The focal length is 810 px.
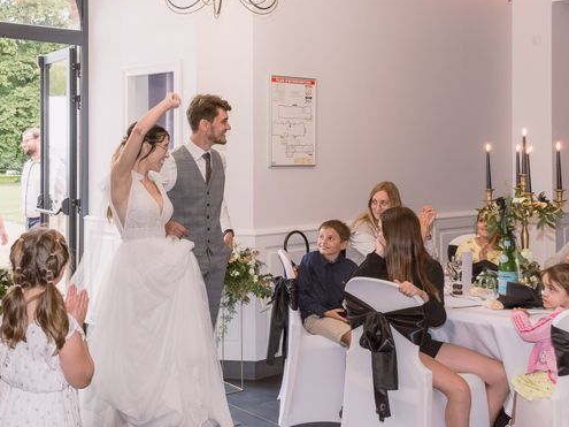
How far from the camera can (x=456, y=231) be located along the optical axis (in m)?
7.27

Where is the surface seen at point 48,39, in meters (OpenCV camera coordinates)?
(-1.99, -1.46, 6.81)

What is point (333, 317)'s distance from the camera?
15.3ft

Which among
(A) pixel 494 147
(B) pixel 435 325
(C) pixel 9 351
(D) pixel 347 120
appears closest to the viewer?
(C) pixel 9 351

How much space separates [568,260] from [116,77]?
13.0 feet

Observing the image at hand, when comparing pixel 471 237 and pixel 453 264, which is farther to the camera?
pixel 471 237

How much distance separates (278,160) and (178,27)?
1.26 metres

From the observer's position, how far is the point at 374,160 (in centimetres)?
652

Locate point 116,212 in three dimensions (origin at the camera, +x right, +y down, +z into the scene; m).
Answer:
(-0.83, -0.01, 4.02)

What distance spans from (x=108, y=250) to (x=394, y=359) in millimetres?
3677

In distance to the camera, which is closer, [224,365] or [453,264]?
[453,264]

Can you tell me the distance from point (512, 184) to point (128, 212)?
4.75 m

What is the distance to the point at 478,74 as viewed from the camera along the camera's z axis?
7.42 metres

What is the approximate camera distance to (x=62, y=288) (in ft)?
25.3

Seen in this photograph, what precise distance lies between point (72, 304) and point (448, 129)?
502 centimetres

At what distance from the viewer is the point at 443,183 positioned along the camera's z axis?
7140mm

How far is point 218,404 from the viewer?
4184 mm

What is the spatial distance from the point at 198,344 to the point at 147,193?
79cm

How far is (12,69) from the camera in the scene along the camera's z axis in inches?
380

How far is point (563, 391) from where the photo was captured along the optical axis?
10.2 ft

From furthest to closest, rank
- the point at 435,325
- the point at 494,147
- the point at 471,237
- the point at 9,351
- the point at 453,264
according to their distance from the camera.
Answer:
the point at 494,147 > the point at 471,237 > the point at 453,264 > the point at 435,325 > the point at 9,351

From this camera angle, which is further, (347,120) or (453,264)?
(347,120)

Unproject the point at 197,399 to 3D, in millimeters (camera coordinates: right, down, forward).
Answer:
(-433, 923, 4029)
